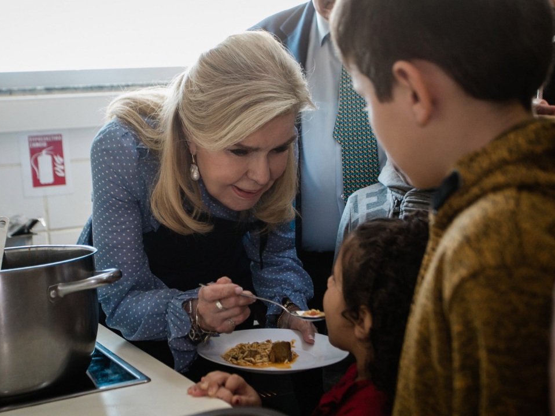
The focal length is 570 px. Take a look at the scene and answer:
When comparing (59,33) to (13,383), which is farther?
(59,33)

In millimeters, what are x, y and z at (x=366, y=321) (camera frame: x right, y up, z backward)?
(136, -175, -896)

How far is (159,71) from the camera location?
245 cm

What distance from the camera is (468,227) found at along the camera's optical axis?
0.49 m

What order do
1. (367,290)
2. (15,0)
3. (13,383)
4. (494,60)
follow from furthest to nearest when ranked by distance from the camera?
(15,0) > (367,290) > (13,383) > (494,60)

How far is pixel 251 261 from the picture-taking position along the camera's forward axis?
5.14 ft

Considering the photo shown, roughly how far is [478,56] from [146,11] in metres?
2.14

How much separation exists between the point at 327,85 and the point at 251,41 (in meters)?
0.62

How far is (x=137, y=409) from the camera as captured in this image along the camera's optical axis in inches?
27.7

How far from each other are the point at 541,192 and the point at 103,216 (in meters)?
0.98

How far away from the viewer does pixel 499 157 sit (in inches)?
20.9

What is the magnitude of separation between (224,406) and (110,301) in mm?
591

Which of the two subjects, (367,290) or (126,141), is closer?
(367,290)

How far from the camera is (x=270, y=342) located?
1227 millimetres

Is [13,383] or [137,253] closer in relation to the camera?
[13,383]

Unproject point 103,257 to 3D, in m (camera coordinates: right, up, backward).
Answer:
(-0.38, -0.11, -1.25)

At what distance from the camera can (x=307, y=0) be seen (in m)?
2.34

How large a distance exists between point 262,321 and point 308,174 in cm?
56

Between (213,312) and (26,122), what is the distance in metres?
1.27

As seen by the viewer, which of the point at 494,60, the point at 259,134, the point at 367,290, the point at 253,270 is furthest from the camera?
the point at 253,270

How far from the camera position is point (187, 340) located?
117 centimetres

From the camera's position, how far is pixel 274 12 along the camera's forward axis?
2.67 m

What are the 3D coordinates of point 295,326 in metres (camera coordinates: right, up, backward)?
(0.04, -0.28, -1.34)
